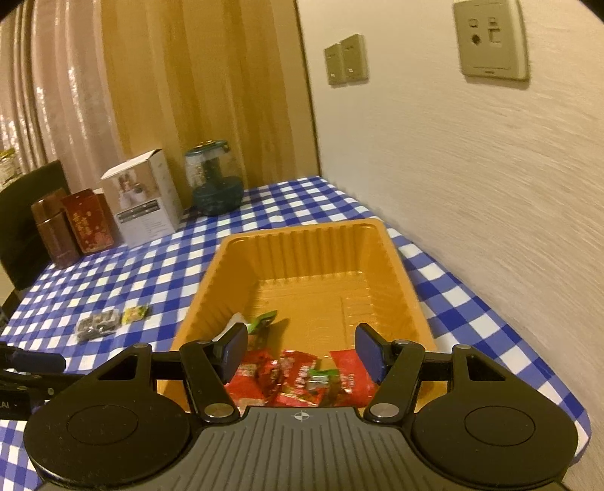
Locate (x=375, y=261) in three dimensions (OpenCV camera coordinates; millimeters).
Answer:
(89, 0, 326)

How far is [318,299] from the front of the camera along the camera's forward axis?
1.132 feet

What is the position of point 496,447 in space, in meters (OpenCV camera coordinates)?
(0.040, 0.038, 0.038)

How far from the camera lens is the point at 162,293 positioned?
40.7cm

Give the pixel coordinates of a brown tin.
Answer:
(53, 229)

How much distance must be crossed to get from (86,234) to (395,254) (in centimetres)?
69.2

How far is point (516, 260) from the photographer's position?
0.737 ft

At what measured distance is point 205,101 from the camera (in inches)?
23.16

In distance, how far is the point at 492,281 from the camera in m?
0.266

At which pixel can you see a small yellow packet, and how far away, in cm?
(136, 313), 35.5 cm

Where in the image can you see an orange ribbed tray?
(312, 241)

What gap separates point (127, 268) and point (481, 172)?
0.609m

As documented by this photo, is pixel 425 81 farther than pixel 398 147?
No

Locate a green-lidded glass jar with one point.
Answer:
(216, 181)

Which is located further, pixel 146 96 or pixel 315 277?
pixel 146 96

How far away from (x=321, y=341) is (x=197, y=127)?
1.965 ft

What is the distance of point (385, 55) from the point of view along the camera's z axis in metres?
0.318

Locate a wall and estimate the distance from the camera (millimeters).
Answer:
(472,189), 264 millimeters

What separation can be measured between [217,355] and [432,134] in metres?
0.342

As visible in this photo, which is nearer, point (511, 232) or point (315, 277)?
point (511, 232)

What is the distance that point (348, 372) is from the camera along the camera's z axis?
0.717 feet

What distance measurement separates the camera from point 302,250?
0.374 metres

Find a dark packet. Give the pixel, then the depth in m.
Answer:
(96, 324), 0.333 m
